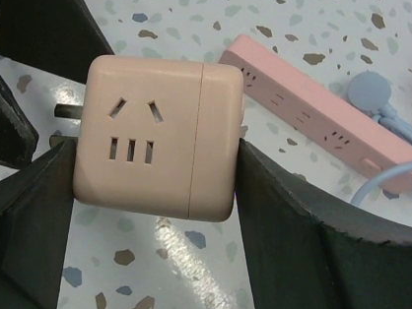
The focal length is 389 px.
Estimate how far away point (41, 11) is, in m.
0.199
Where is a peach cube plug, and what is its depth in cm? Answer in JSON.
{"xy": [160, 135], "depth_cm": 13.3}
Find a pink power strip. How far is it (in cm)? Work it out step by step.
Position in the image: (309, 103)
Endpoints: (225, 51), (394, 165)
Span in the image = √((394 − 225)² + (165 − 51)²) = 204 px
Real span ≈ 17.2 cm
Depth = focal length × real span ÷ span in the image = 389 × 17.2 ÷ 204 = 32.8 cm
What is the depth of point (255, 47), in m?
0.352
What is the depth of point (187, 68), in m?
0.138
